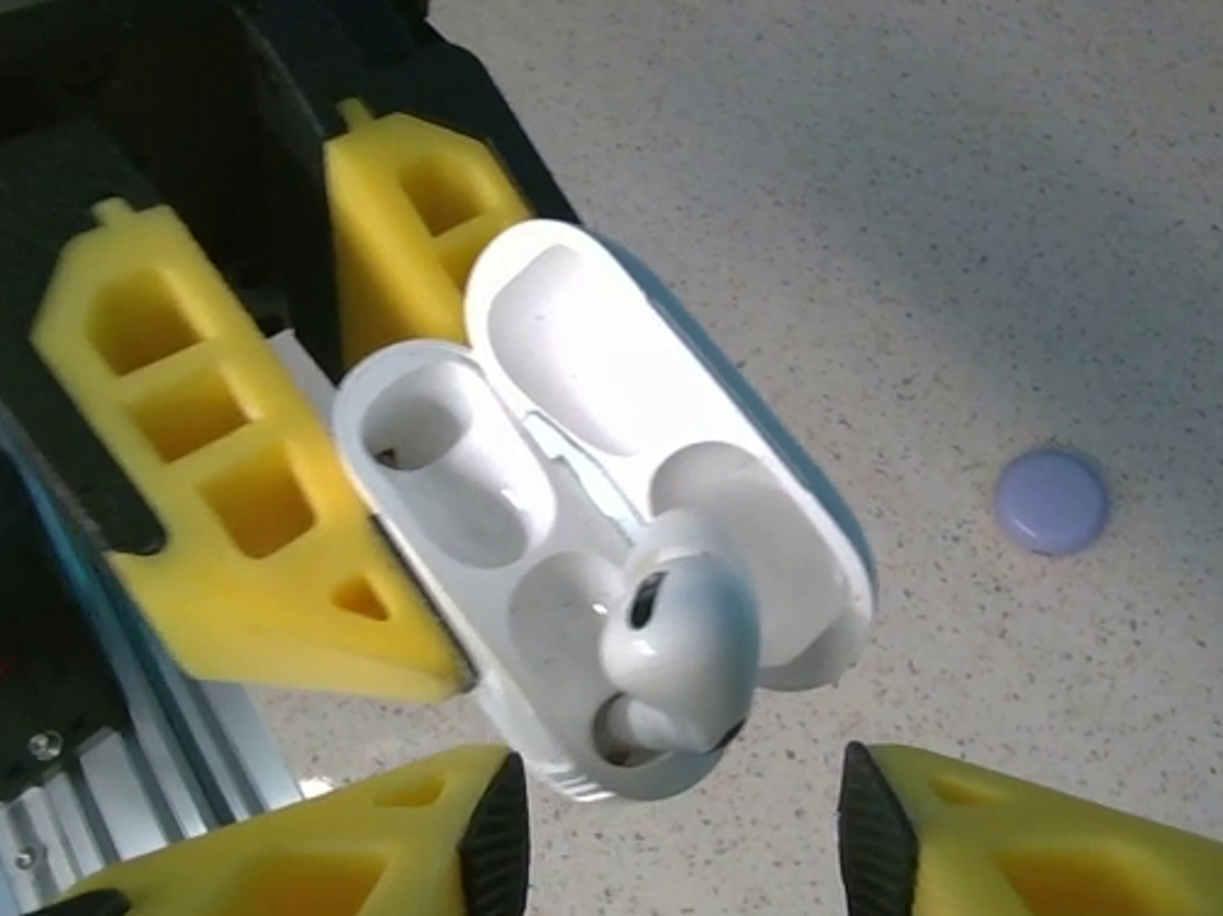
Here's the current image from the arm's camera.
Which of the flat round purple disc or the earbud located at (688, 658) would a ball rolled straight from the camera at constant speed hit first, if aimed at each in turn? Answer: The earbud
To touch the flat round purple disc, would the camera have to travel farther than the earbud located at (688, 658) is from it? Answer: Yes
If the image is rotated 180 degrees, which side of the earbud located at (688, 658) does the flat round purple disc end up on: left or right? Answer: Left
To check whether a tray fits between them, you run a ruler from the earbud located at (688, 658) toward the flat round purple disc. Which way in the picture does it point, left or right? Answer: Right
